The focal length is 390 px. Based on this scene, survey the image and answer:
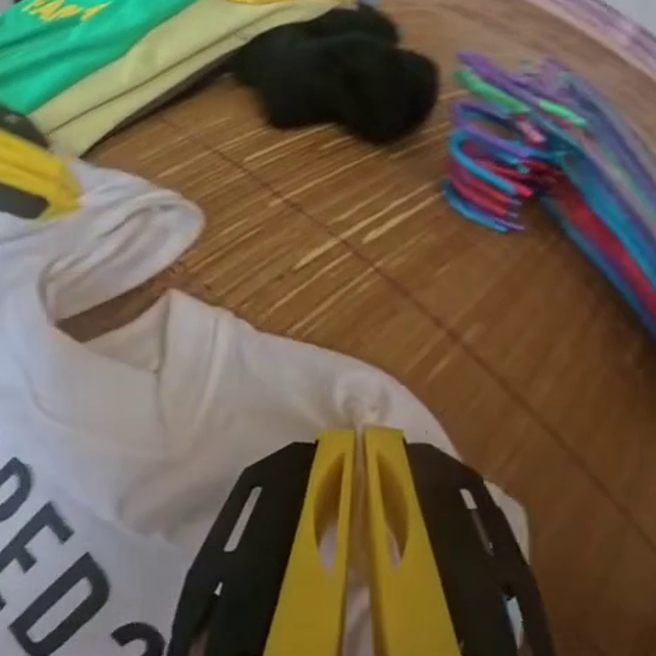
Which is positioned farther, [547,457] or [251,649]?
[547,457]

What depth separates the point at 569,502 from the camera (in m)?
0.226

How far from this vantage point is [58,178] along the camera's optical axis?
11.33 inches

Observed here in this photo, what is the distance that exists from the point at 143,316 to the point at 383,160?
27.4 cm

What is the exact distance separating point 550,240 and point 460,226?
10.8 centimetres

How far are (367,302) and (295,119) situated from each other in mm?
237

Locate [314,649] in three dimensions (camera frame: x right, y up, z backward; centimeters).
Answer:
(-0.3, -5.2, -5.0)

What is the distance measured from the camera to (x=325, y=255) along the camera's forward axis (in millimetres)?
307

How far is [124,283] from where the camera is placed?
26.7 centimetres

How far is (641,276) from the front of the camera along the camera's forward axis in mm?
306

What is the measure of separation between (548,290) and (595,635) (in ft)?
0.967

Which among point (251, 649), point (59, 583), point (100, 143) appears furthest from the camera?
point (100, 143)

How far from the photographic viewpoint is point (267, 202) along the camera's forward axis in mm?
331

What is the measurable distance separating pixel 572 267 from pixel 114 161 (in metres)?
0.464

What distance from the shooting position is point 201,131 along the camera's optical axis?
15.17 inches

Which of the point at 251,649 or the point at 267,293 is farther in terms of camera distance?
the point at 267,293

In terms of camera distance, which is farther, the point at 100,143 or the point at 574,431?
the point at 100,143

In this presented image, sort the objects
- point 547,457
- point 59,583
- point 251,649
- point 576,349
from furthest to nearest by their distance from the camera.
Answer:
point 576,349 → point 547,457 → point 59,583 → point 251,649

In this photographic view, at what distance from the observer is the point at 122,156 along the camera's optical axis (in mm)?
356

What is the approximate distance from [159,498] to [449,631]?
18.0 cm

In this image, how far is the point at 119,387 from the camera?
0.685ft

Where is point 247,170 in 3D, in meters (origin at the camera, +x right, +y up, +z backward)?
(-0.074, 0.147, -0.354)

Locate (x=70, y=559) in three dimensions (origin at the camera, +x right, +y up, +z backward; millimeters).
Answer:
(-147, -115, -163)
